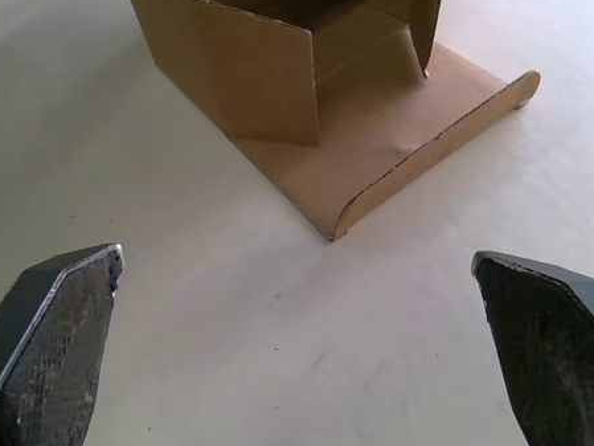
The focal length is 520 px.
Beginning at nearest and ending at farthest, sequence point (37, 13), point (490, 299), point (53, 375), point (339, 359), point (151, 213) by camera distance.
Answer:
point (53, 375)
point (490, 299)
point (339, 359)
point (151, 213)
point (37, 13)

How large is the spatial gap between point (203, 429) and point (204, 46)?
12.1cm

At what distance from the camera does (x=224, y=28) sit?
16.2cm

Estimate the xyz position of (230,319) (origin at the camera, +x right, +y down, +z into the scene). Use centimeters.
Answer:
(-2.2, 3.2, 16.8)

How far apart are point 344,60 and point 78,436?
0.613 feet

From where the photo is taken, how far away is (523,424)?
8.6 cm

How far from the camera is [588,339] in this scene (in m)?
0.071

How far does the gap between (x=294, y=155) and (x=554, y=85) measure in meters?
0.103

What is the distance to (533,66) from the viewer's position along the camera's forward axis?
213mm

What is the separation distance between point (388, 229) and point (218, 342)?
0.068 meters

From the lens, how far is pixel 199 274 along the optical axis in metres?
0.179

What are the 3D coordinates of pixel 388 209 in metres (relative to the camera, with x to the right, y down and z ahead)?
(0.031, -0.004, 0.184)

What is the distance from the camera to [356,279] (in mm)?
170

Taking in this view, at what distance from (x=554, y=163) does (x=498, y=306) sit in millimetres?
109

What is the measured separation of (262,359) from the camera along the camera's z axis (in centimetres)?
15.8

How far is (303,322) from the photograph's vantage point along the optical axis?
0.538 ft

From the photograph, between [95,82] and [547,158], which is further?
[95,82]

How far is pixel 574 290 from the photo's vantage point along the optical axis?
76 mm

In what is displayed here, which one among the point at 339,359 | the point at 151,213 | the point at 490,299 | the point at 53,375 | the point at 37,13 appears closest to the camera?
the point at 53,375

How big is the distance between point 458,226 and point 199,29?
10.6 cm

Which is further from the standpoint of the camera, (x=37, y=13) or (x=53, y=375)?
(x=37, y=13)

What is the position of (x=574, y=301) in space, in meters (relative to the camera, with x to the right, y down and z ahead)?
(0.038, 0.011, 0.074)
